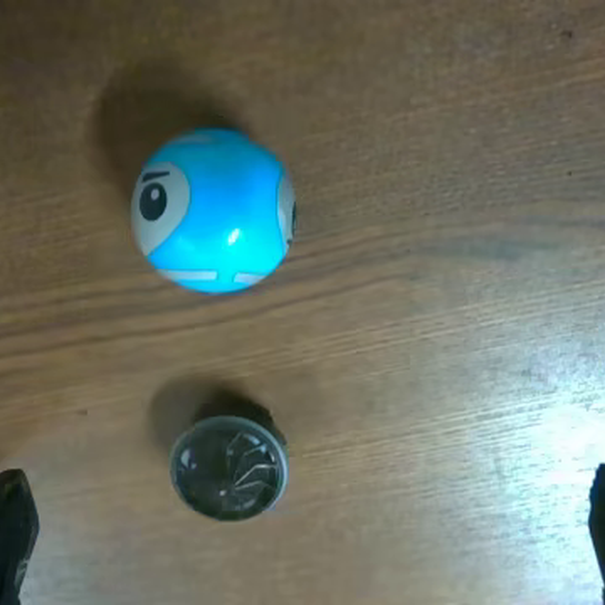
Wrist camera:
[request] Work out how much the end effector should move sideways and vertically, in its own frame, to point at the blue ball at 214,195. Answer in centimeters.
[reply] You'd move 2.8 cm left and 2.8 cm up.
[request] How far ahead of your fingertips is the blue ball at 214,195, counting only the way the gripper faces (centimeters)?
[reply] About 10.5 cm along the axis.
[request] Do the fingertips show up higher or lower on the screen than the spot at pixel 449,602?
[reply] The fingertips are higher in the photo.
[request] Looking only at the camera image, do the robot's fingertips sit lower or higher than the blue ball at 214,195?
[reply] The robot's fingertips are lower in the camera image.
